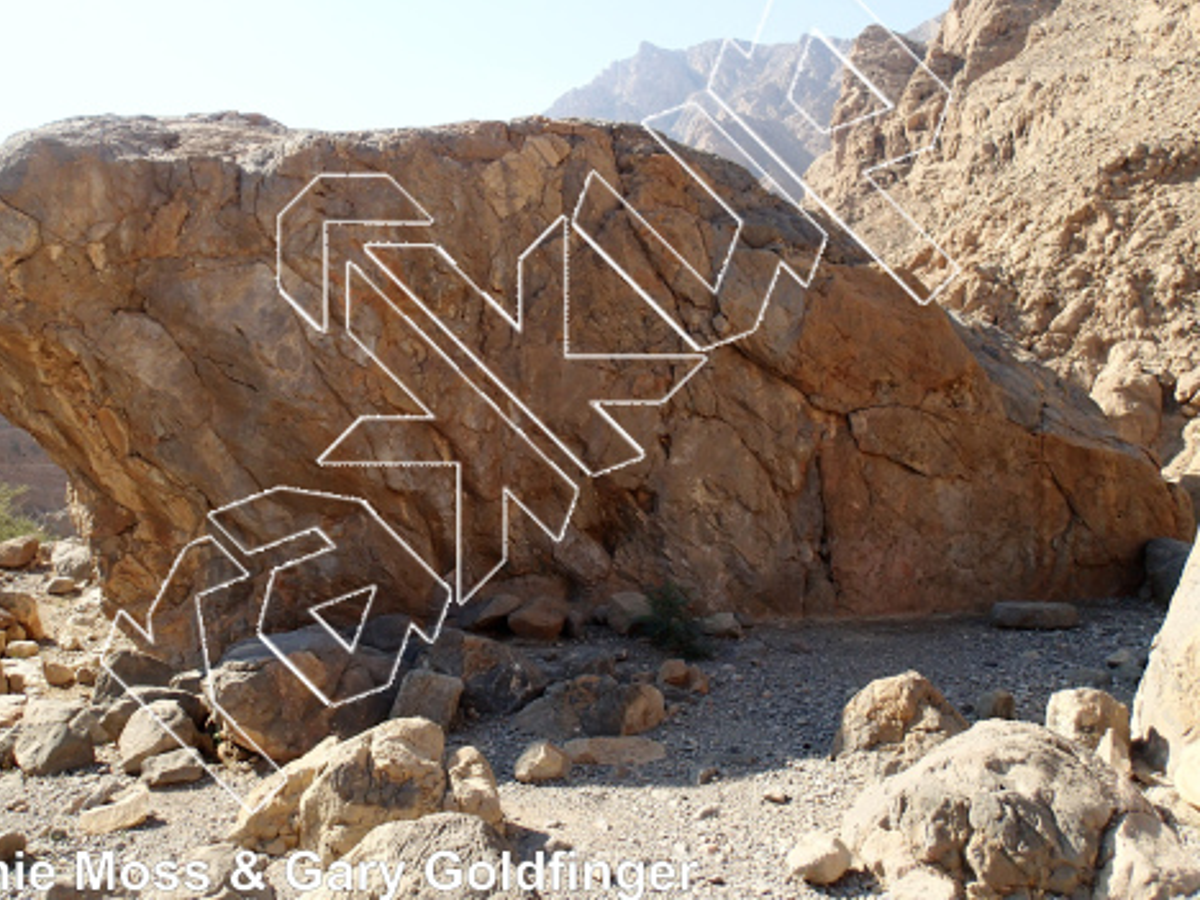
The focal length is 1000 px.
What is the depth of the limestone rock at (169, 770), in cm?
515.2
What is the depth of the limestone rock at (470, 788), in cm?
408.0
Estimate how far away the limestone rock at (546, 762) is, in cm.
481.2
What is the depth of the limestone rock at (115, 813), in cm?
453.5
